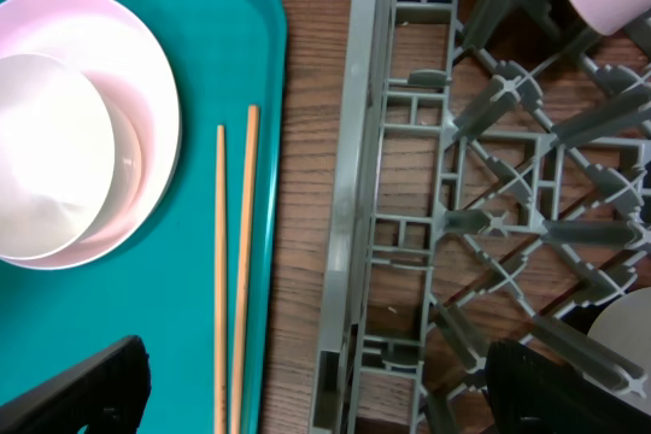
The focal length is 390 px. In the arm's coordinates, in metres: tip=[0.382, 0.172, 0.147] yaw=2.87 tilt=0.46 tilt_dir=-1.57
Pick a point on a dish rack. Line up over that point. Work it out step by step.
Dish rack: at (557, 146)
Spot straight below the gripper: (335, 311)
Offset right in the picture ≈ 0.113 m
Offset up in the picture ≈ 0.075 m
Picture right, in the arm's axes = (cos(yaw), sin(yaw)) = (cos(2.87), sin(2.87)) = (-0.963, 0.268)
Picture up, in the arm's axes = (-sin(yaw), cos(yaw)) = (-0.268, -0.963)
Move = offset right × picture right + offset up × picture up = 0.113 × (-0.963, 0.268) + 0.075 × (-0.268, -0.963) = (-0.129, -0.042) m
Target = tip + move = (0.382, 0.172) + (-0.129, -0.042) = (0.253, 0.130) m
Distance to move = √((-0.129)² + (-0.042)²) = 0.136 m
Lined up to begin with (within 0.02 m)? 0.136 ≥ 0.02, so no
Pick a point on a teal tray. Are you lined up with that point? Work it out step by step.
Teal tray: at (24, 321)
Spot straight below the gripper: (335, 311)
Offset right in the picture ≈ -0.231 m
Offset up in the picture ≈ -0.040 m
Picture right, in the arm's axes = (cos(yaw), sin(yaw)) = (cos(2.87), sin(2.87)) = (-0.963, 0.268)
Picture up, in the arm's axes = (-sin(yaw), cos(yaw)) = (-0.268, -0.963)
Move = offset right × picture right + offset up × picture up = -0.231 × (-0.963, 0.268) + (-0.040) × (-0.268, -0.963) = (0.233, -0.023) m
Target = tip + move = (0.382, 0.172) + (0.233, -0.023) = (0.615, 0.149) m
Distance to move = √(0.233² + (-0.023)²) = 0.234 m
Lined up (within 0.02 m)? 0.234 ≥ 0.02, so no
